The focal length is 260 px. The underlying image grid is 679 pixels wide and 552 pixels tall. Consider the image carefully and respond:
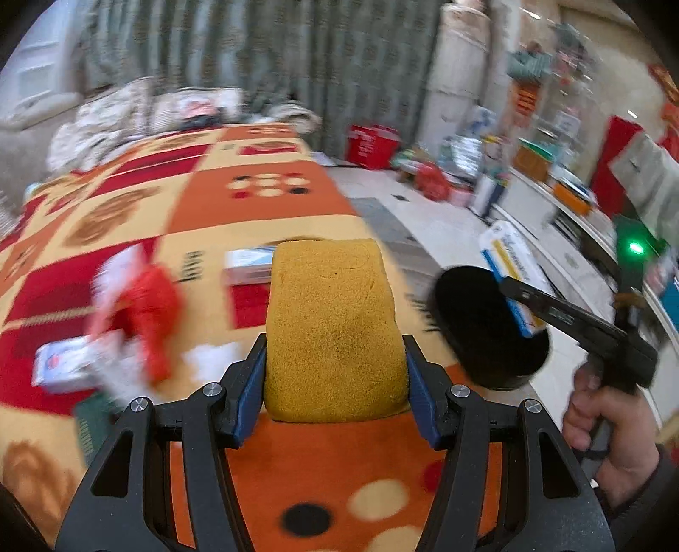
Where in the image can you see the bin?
(479, 335)

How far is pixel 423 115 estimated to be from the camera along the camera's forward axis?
1.989 meters

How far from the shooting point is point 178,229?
1.070 feet

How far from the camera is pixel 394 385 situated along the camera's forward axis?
0.325 ft

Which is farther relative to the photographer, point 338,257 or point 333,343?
point 338,257

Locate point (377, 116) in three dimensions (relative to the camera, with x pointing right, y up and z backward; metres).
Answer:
(0.377, 1.463, -2.028)

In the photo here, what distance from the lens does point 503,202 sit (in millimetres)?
1519

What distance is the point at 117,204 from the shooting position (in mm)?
373

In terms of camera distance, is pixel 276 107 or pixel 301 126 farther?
pixel 276 107

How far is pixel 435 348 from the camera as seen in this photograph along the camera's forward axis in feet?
0.774

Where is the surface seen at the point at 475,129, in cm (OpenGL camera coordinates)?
(115.4, 122.2, -167.7)

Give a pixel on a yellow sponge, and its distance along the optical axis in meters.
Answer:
(333, 327), 0.111 meters

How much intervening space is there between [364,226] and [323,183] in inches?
6.33

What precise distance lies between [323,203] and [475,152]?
1.888 metres

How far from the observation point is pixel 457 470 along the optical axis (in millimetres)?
45

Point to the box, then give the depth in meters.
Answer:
[514,272], 0.220 meters

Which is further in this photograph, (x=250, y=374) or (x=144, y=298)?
(x=144, y=298)

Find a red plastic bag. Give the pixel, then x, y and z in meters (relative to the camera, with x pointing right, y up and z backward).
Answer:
[148, 306], at (-0.157, -0.024, -0.178)

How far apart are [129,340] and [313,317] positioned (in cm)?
18.2

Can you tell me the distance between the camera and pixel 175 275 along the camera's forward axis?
0.264m

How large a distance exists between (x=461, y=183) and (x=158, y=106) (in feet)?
7.457
